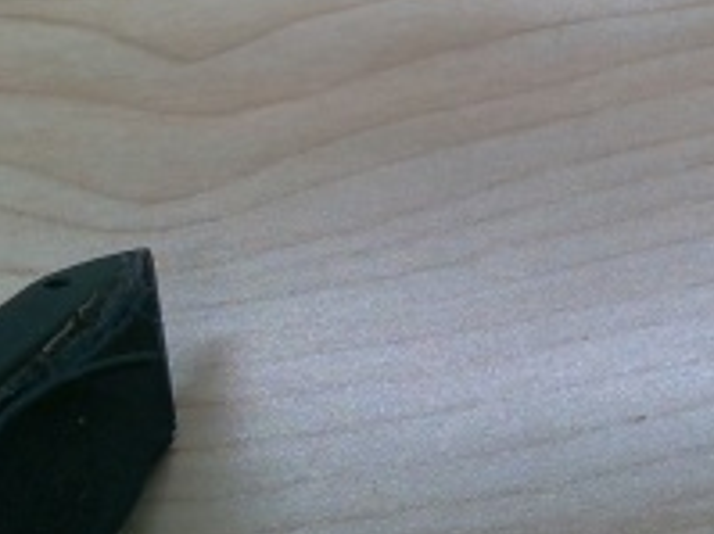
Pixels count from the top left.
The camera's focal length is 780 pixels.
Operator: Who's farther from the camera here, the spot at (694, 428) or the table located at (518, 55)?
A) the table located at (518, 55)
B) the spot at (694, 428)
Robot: A
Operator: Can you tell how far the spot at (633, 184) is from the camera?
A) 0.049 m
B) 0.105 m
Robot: B
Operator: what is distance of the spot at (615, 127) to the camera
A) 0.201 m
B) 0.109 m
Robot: B
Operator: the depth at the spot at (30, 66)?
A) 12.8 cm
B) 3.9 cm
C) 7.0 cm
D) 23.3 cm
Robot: A
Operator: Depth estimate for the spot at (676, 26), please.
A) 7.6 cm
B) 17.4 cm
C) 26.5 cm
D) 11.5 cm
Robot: D
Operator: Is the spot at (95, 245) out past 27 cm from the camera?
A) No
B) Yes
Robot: A
